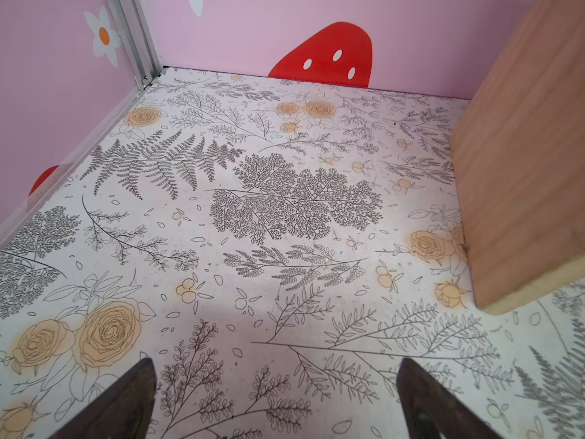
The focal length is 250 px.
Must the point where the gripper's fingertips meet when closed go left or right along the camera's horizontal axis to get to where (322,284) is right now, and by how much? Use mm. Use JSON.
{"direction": "right", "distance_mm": 28}

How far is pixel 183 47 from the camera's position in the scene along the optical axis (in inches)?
15.25

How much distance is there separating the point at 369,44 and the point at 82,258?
414mm

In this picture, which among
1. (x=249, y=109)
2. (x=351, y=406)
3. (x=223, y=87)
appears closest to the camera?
(x=351, y=406)

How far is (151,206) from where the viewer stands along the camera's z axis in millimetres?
213

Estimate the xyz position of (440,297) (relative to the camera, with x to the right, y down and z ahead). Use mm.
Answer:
(105, 52, 180)

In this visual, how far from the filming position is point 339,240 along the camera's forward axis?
20.4 cm

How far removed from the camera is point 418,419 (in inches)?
3.19

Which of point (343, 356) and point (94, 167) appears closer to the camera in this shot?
point (343, 356)

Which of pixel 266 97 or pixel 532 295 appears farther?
pixel 266 97

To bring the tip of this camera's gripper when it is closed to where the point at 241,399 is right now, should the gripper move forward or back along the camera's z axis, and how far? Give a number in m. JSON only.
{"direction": "forward", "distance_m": 0.043}

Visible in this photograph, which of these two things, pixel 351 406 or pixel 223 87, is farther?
pixel 223 87

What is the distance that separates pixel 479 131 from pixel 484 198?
69mm

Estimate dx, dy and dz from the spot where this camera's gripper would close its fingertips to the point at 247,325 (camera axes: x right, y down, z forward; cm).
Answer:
(-2.4, 1.1, 6.8)

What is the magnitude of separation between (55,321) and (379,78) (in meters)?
0.456

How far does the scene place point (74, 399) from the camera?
12.7 cm

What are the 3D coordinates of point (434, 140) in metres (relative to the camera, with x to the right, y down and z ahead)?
(0.160, -0.084, 0.295)

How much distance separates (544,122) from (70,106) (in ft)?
1.452

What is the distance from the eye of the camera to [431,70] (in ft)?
1.234

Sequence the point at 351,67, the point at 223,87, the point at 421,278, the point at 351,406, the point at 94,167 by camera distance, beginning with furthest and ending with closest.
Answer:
the point at 351,67 → the point at 223,87 → the point at 94,167 → the point at 421,278 → the point at 351,406

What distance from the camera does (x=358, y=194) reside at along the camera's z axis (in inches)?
9.30

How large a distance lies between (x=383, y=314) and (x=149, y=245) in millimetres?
182

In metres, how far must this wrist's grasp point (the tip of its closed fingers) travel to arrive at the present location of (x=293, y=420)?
0.063

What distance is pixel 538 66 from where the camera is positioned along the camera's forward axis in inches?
7.06

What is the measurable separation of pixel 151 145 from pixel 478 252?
0.315m

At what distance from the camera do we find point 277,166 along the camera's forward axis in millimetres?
253

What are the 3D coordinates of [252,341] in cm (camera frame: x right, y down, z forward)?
(-2.6, 7.3, 15.3)
